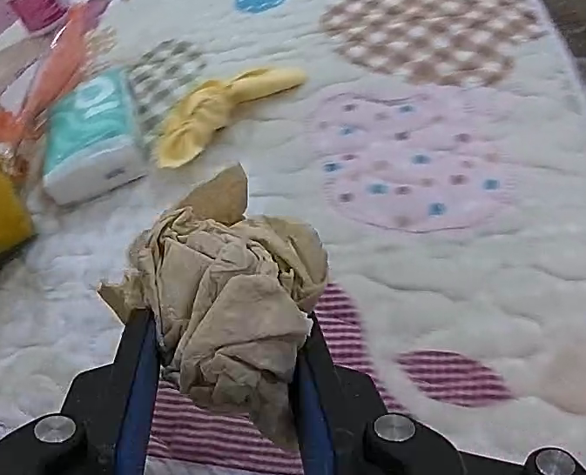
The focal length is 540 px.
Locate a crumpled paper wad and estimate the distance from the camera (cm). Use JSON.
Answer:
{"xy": [230, 305], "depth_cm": 10.3}

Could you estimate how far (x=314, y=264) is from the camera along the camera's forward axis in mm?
116

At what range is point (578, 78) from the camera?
24.0 cm

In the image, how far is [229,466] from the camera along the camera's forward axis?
0.172 metres

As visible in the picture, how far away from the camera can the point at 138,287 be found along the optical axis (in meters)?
0.119

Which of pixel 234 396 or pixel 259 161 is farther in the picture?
pixel 259 161

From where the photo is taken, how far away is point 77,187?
254 millimetres

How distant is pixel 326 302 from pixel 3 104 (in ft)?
0.801

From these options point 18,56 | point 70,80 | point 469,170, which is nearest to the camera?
point 469,170

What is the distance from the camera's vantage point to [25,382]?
209 millimetres

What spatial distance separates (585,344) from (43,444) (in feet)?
0.549

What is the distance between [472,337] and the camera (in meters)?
0.178

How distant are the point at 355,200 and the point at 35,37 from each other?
1.172 ft

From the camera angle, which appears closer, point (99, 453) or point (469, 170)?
point (99, 453)

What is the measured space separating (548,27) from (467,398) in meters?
0.213

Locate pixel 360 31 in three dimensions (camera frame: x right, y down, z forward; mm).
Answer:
(41, -115, 288)

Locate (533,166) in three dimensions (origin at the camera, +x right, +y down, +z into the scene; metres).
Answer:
(0.103, -0.028, 0.211)

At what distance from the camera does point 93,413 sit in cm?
8.2
